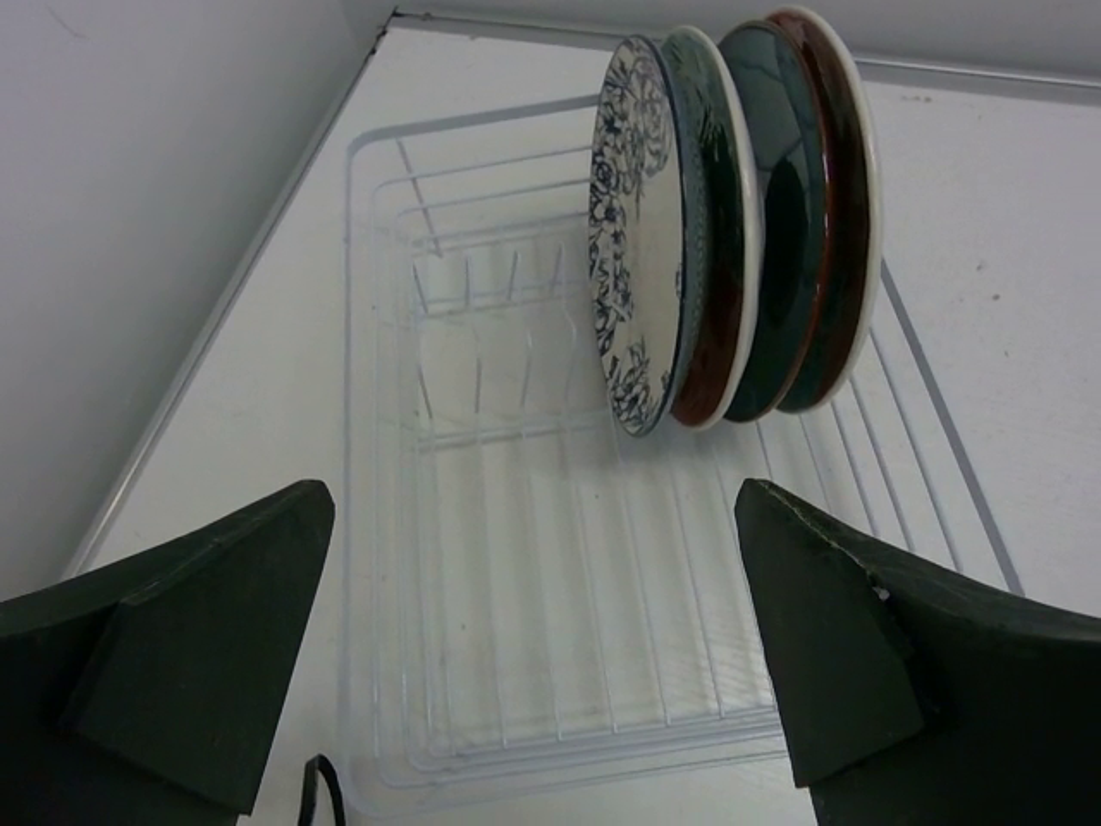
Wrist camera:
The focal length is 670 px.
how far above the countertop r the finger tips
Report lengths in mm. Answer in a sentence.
The fingertips are 276 mm off the countertop.
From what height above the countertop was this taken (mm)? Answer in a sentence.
The camera is 417 mm above the countertop.
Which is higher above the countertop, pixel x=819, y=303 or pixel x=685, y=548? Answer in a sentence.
The one that's higher is pixel x=819, y=303.
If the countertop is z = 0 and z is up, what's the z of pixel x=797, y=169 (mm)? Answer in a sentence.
Measured up from the countertop, pixel x=797, y=169 is at 196 mm.
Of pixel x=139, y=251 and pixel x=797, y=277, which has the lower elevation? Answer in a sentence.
Of pixel x=139, y=251 and pixel x=797, y=277, pixel x=139, y=251 is lower.
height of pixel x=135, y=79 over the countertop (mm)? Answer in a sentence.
Relative to the countertop, the height of pixel x=135, y=79 is 100 mm.
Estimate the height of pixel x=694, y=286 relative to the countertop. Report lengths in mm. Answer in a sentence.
Relative to the countertop, the height of pixel x=694, y=286 is 175 mm.
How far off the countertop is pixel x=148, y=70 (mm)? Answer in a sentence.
Relative to the countertop, the height of pixel x=148, y=70 is 96 mm.
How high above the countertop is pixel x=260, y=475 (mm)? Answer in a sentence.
Relative to the countertop, the height of pixel x=260, y=475 is 0 mm.
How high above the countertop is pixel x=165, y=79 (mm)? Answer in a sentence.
Pixel x=165, y=79 is 82 mm above the countertop.
